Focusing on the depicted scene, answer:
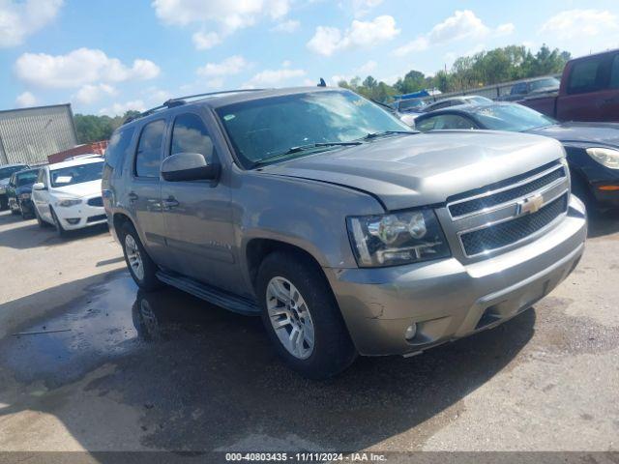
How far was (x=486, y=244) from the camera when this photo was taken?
122 inches

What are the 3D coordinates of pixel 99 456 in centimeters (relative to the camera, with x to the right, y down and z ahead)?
(-121, 129, 321)

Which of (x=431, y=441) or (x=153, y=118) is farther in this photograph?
(x=153, y=118)

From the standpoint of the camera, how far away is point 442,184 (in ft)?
9.89

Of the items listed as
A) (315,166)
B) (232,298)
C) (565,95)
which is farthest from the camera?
(565,95)

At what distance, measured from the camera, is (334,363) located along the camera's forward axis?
3.38 m

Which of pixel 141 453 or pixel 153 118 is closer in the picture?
pixel 141 453

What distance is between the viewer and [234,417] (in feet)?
11.2

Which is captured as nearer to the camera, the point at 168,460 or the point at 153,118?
the point at 168,460

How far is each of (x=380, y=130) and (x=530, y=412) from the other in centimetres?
250

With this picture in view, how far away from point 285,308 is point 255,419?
73cm

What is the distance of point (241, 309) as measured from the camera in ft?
13.5

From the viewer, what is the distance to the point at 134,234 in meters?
6.13

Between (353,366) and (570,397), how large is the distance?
135cm

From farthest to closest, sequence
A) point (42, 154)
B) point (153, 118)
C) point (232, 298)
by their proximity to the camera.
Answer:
point (42, 154), point (153, 118), point (232, 298)

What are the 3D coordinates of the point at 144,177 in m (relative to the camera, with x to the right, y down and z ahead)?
(-1.60, -0.53, 5.42)

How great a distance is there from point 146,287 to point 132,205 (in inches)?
43.5

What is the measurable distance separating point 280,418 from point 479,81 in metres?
71.9

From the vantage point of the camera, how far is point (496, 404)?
3098 millimetres

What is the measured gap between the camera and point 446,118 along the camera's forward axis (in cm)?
789

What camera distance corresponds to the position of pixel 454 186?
303 cm

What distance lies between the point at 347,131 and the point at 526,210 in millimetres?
1650

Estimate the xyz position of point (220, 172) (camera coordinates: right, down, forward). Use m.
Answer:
(-0.65, -0.43, 4.03)
